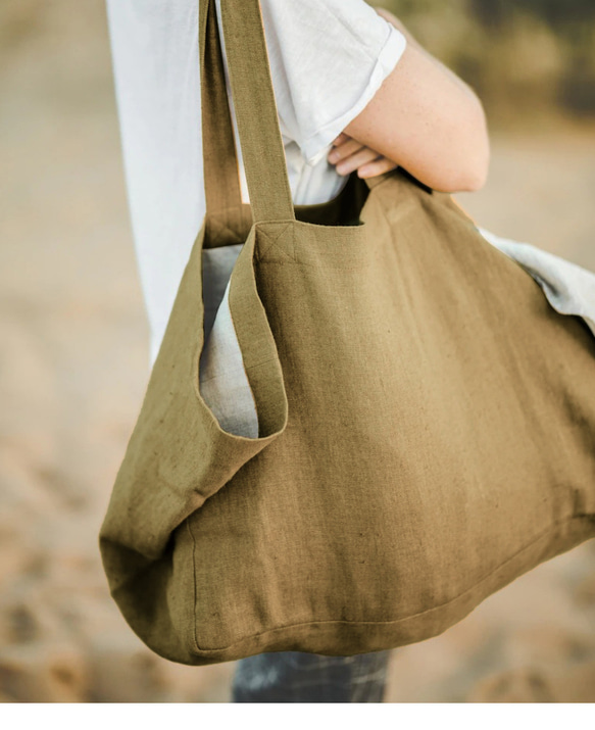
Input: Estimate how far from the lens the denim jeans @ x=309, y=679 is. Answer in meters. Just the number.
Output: 1.185
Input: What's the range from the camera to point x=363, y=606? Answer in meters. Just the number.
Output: 0.950
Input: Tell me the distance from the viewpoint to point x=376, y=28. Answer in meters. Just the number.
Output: 0.904
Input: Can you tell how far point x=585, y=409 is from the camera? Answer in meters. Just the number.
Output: 1.085
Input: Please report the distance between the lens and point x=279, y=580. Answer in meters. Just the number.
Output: 0.926
